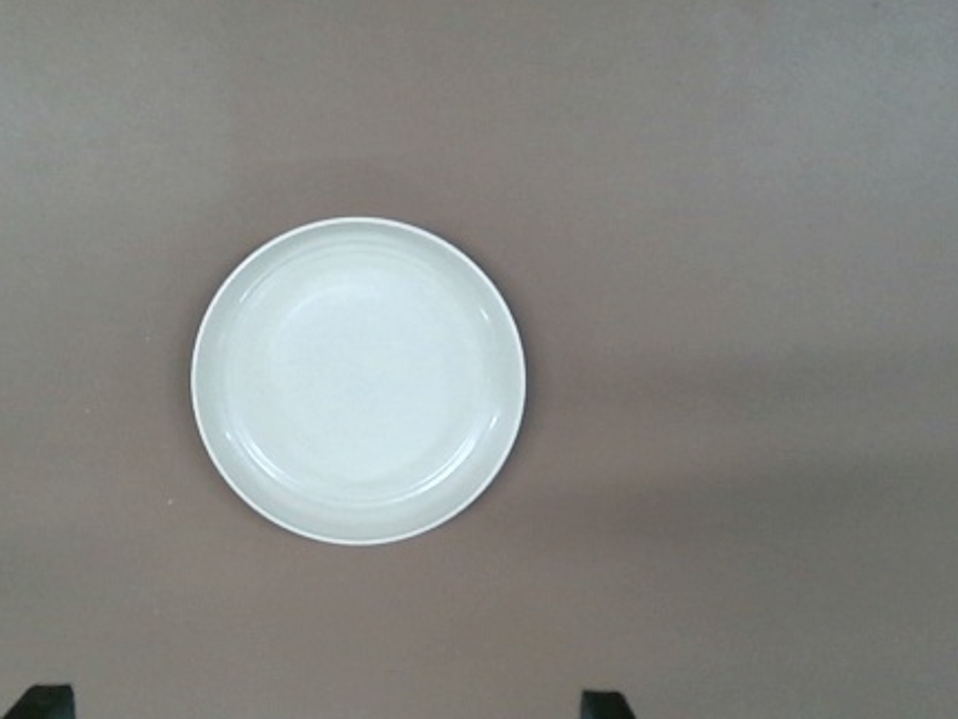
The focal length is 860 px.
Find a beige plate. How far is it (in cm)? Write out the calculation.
Position in the image: (360, 376)
Opposite edges: (191, 381), (526, 381)
Span in the image = 526 - 191 = 335 px
Real span: about 20.0 cm
Depth = focal length * real span / span in the image = 860 * 20.0 / 335 = 51.3 cm
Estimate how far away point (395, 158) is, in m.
0.51
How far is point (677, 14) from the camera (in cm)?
48.9
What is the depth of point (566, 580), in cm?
56.0
